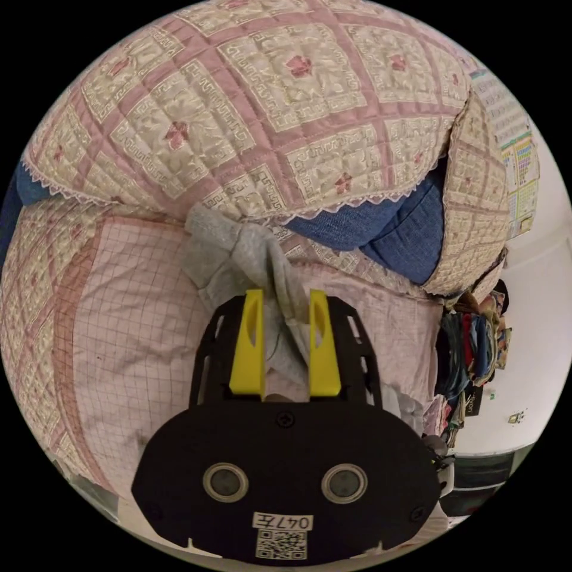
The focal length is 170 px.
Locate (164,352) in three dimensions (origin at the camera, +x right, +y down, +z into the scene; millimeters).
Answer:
(-244, 120, 267)

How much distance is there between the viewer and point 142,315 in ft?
0.849

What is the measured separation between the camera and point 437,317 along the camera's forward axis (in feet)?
2.887

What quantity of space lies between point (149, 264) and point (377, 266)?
0.813 m

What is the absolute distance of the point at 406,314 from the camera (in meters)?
0.732

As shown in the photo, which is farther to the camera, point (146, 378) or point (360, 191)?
point (360, 191)

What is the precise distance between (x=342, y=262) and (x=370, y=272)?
0.582ft

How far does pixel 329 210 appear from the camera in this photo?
0.330 meters

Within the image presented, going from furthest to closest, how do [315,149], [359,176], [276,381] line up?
[276,381] > [359,176] > [315,149]

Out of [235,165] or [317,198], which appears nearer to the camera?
[235,165]

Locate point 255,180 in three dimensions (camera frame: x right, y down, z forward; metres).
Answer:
(-0.057, -0.198, 0.260)

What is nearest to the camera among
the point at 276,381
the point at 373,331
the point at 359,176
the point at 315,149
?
the point at 315,149

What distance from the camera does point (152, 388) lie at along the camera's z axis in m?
0.235

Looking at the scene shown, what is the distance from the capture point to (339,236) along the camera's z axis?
0.448 m

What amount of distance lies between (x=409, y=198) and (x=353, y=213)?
0.286 m

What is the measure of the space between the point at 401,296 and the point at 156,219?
39.78 inches

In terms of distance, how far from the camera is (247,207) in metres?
0.307

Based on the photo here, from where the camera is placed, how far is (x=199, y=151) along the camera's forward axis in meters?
0.193

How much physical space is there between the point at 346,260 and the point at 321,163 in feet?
1.305

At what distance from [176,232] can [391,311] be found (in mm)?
825

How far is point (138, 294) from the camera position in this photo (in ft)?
0.855

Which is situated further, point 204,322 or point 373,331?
point 373,331

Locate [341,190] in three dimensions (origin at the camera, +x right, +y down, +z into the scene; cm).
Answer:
(11.1, -20.9, 30.1)
